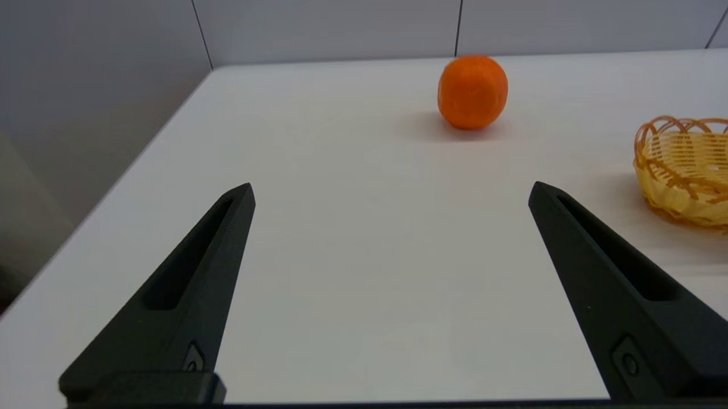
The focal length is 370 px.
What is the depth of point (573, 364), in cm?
20.7
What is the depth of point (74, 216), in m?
0.815
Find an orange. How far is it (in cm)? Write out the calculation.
Location: (474, 81)
Edge pixels: (472, 55), (472, 129)
Apparent span = 129 - 55 = 74 px
Physical span ~ 7.5 cm
Depth = focal length * physical span / apparent span = 370 * 7.5 / 74 = 37.5 cm
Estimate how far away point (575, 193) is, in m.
0.320
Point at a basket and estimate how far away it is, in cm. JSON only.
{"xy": [681, 145], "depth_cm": 31.7}
